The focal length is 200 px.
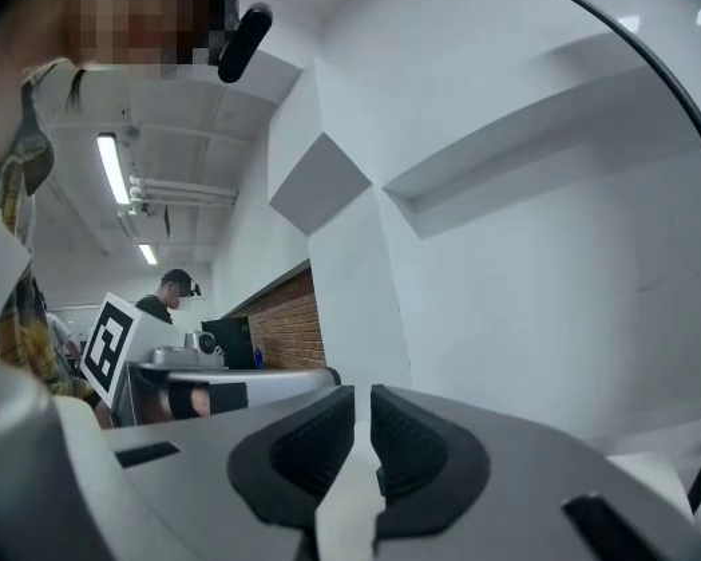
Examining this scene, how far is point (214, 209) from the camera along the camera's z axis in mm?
2699

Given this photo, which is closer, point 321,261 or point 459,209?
point 459,209

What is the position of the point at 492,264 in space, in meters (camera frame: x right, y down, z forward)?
(0.379, -0.046, 0.470)

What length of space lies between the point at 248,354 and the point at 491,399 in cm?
178.1

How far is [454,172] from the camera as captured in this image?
19.94 inches

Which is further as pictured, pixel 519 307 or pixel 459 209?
pixel 459 209

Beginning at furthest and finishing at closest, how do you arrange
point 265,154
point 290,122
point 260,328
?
point 260,328, point 265,154, point 290,122

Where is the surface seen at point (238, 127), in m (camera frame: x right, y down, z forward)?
(-1.103, -1.498, 1.598)

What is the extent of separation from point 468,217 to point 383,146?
33.0 centimetres

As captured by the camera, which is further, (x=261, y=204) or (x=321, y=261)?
(x=261, y=204)

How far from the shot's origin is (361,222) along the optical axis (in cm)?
58.4

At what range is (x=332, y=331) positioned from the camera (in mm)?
704

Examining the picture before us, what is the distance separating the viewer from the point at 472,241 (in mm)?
509

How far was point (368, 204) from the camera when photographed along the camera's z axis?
1.834 ft

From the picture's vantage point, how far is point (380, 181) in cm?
55.7

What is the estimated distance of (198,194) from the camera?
6.627 ft

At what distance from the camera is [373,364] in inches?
21.90

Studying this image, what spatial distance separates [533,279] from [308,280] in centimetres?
107.5

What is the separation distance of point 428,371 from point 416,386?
0.258 ft

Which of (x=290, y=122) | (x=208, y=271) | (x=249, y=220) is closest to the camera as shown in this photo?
(x=290, y=122)

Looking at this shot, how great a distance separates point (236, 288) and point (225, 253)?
834 mm

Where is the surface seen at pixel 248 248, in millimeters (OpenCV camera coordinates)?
(-922, -293, 1722)

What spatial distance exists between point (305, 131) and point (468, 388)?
36.56 inches
